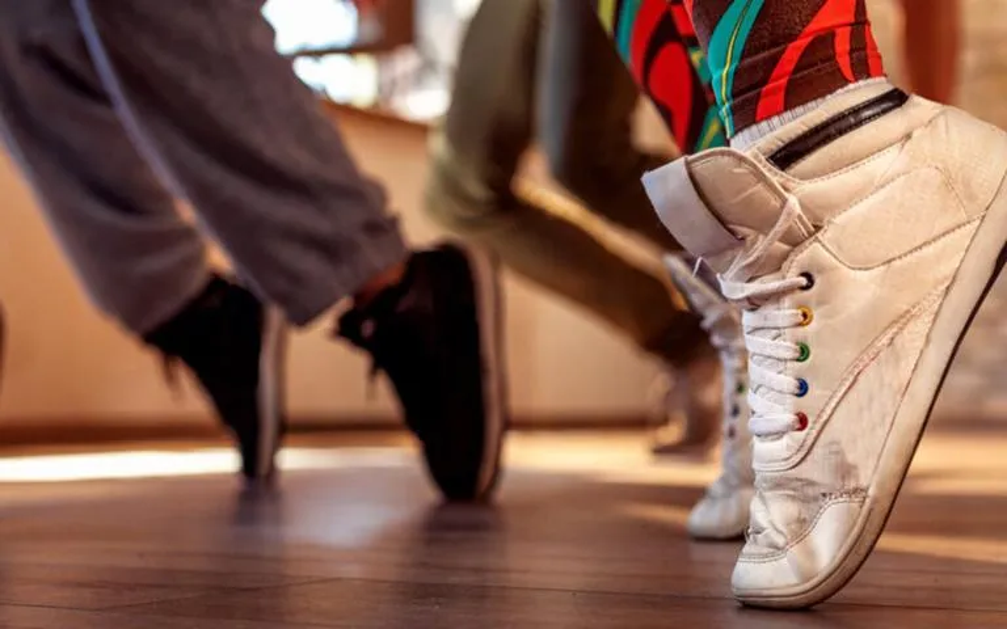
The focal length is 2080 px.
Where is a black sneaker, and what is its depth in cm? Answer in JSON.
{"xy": [443, 363], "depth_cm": 164.7}
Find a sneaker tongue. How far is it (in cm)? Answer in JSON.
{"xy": [721, 207], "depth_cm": 101.8}
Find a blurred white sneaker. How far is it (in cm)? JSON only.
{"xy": [733, 410], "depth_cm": 137.7}
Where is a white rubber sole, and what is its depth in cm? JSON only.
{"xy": [489, 366], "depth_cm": 166.5}
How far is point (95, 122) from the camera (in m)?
1.793
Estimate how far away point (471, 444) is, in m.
1.684
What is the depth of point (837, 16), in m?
1.046
